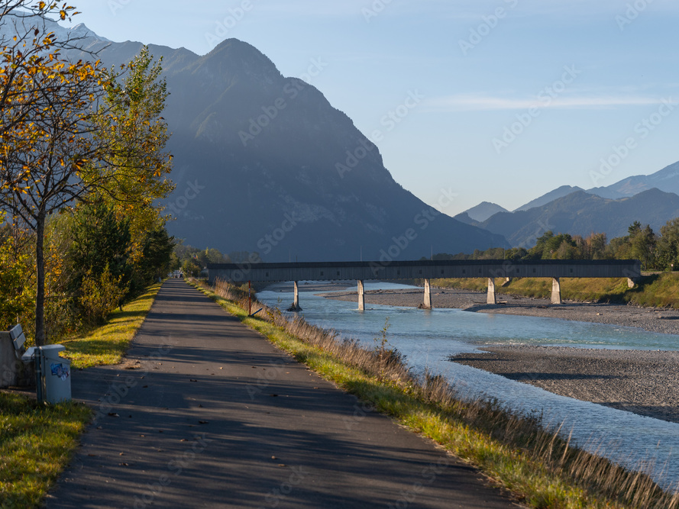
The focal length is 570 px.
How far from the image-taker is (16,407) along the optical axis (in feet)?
35.1

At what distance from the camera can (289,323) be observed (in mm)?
30884

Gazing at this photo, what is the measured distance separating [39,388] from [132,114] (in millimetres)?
19955

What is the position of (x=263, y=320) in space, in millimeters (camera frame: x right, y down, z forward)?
(-4377, 3844, 32691)

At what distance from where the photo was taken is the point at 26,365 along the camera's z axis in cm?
1241

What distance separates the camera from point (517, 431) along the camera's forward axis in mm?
12677

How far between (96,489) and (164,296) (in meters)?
49.5

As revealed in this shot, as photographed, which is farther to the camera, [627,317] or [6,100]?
[627,317]

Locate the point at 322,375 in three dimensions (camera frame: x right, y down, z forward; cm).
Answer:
(-48, 342, 1598)

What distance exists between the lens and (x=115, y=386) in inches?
532

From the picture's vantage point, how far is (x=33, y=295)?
1955 centimetres

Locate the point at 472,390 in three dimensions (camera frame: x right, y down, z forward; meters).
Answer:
(5.95, 6.10, 25.56)

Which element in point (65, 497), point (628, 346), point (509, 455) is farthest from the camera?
point (628, 346)

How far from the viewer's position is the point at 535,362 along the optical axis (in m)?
37.7

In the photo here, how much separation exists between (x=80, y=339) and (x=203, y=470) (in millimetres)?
17038

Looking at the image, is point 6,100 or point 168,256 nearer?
point 6,100

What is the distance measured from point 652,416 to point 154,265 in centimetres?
5039

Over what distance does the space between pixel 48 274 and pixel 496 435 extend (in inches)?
829

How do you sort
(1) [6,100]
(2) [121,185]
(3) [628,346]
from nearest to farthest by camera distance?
1. (1) [6,100]
2. (2) [121,185]
3. (3) [628,346]

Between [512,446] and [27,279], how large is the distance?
783 inches

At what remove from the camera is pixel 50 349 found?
429 inches

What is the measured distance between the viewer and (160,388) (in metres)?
13.5

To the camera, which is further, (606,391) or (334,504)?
(606,391)
